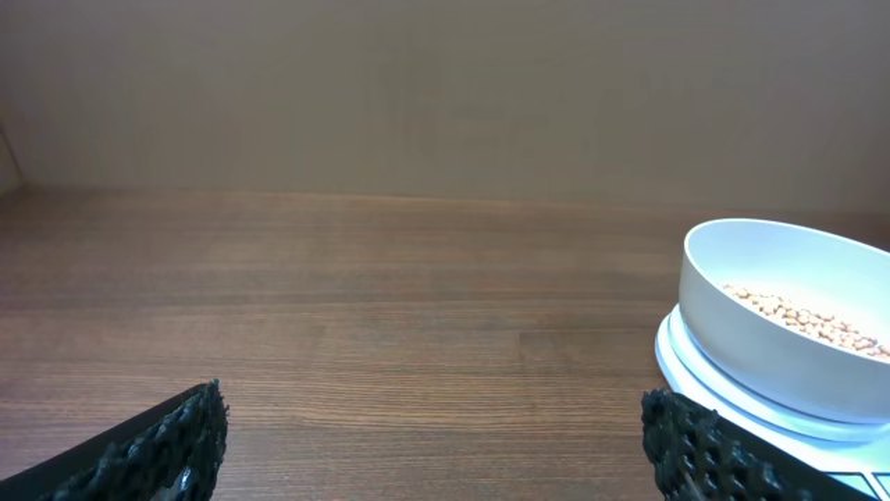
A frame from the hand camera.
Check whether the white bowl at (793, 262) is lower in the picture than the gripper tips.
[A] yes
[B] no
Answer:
[B] no
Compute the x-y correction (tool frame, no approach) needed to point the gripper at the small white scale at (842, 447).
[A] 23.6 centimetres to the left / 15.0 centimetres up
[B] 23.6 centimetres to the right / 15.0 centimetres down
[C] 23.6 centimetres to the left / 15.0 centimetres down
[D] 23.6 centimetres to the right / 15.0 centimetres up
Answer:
[B] 23.6 centimetres to the right / 15.0 centimetres down
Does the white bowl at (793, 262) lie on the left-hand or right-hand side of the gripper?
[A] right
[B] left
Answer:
[A] right
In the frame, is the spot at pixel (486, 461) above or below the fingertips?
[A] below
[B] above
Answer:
[A] below
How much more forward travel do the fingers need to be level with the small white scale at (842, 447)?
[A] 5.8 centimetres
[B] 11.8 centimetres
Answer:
[B] 11.8 centimetres
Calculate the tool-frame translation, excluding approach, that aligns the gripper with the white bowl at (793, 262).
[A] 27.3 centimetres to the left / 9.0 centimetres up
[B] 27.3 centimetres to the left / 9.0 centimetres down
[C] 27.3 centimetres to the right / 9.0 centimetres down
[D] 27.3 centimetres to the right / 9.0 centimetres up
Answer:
[C] 27.3 centimetres to the right / 9.0 centimetres down
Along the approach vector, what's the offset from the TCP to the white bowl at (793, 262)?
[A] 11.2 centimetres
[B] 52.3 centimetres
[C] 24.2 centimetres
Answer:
[C] 24.2 centimetres
